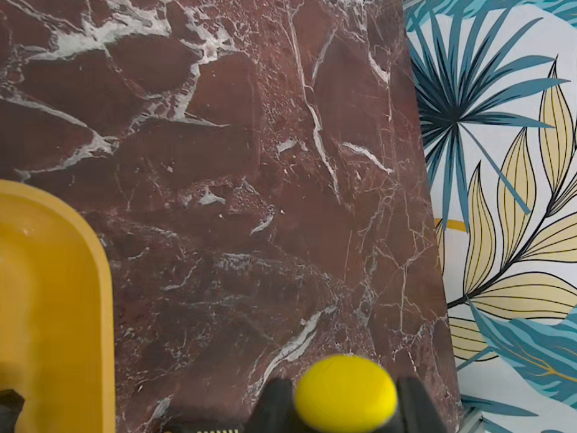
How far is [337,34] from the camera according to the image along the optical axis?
54.2 cm

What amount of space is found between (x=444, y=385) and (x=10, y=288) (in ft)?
1.872

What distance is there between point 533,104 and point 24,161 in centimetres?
69.0

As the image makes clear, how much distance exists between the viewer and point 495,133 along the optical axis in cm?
68.2

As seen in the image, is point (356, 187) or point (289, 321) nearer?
point (289, 321)

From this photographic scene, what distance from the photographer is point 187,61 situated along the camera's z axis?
355 mm

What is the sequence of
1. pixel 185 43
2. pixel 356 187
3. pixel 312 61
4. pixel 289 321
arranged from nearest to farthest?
pixel 185 43 < pixel 289 321 < pixel 312 61 < pixel 356 187

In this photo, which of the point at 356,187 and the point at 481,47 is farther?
the point at 481,47

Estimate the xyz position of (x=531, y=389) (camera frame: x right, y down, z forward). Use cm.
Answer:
(38.8, 25.4, 65.7)

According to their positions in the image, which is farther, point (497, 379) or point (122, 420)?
point (497, 379)

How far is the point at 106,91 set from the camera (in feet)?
0.995

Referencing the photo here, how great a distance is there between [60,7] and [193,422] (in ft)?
0.895

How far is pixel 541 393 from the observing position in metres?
0.647

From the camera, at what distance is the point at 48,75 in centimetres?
27.7

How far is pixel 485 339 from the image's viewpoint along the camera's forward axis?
70.6 cm

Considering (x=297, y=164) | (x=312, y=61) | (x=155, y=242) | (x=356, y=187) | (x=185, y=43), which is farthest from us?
(x=356, y=187)

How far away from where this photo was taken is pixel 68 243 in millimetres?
224

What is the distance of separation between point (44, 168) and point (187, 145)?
103 millimetres

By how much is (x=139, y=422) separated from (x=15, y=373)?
8.3cm

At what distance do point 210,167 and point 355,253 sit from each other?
0.220 meters

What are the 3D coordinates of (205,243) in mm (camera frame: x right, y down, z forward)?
(-64, 17, 349)

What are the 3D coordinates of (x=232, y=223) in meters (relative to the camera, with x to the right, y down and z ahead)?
(-0.045, 0.004, 0.371)

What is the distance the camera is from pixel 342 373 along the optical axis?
0.259ft
